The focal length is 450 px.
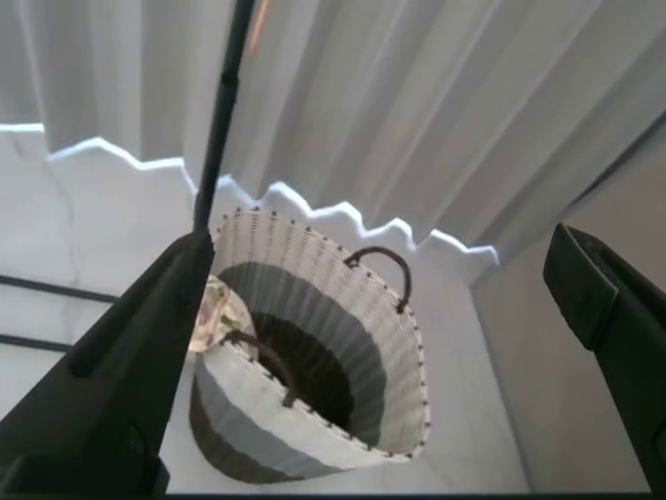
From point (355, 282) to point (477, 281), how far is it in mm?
882

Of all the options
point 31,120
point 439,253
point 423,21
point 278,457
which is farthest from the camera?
point 439,253

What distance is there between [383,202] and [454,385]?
64.3 centimetres

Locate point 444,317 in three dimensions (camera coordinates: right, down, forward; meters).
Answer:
(0.371, 0.223, 1.479)

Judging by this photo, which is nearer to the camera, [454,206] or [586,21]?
[586,21]

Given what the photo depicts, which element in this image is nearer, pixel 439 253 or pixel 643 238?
pixel 643 238

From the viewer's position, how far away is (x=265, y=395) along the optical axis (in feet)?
2.210

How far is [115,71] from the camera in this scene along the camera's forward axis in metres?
1.217

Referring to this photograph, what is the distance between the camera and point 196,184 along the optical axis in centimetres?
144.9

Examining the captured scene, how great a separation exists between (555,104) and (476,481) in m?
1.071

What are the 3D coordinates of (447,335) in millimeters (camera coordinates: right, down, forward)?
(367, 273, 1430)

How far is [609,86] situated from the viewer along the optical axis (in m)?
1.239

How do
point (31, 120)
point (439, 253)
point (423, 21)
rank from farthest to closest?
point (439, 253) → point (31, 120) → point (423, 21)

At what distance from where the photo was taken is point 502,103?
1272 millimetres

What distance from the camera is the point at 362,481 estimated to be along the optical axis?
105.6 cm

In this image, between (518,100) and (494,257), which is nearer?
(518,100)

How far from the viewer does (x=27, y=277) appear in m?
1.090

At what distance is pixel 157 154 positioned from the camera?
4.661ft

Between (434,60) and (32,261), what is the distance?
1.145 metres

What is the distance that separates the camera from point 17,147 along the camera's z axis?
130.2 cm

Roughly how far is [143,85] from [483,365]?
1292 mm

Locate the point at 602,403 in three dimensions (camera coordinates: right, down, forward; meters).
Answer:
(0.660, 0.375, 1.068)

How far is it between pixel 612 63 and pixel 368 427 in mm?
1147
